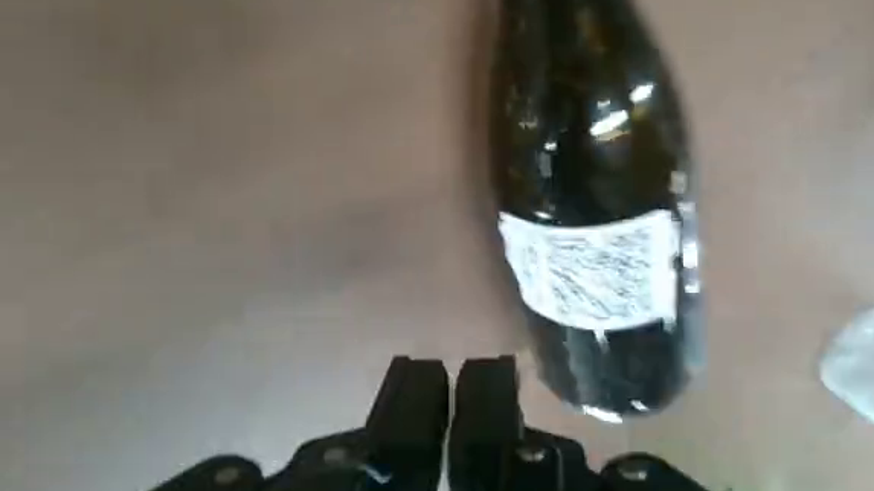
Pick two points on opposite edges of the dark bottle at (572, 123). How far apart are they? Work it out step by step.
Real span: about 7.1 cm
Edge pixels: (492, 132), (680, 112)
Span in pixels = sqrt((680 - 492)^2 + (132 - 112)^2) = 189 px
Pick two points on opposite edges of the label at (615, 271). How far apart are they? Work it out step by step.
Real span: about 6.5 cm
Edge pixels: (514, 275), (676, 270)
Span in pixels = sqrt((676 - 514)^2 + (275 - 270)^2) = 162 px
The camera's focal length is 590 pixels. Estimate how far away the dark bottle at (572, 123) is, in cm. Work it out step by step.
Depth = focal length * real span / span in pixels = 590 * 7.1 / 189 = 22.2 cm
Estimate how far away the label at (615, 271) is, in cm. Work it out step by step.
Depth = focal length * real span / span in pixels = 590 * 6.5 / 162 = 23.7 cm
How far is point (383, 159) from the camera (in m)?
0.248
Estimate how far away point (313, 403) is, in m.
0.289
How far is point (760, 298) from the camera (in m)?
0.425
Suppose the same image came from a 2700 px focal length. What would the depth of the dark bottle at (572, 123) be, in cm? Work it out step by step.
Depth = focal length * real span / span in pixels = 2700 * 7.1 / 189 = 101.4 cm
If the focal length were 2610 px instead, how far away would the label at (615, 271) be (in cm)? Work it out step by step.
Depth = focal length * real span / span in pixels = 2610 * 6.5 / 162 = 104.7 cm
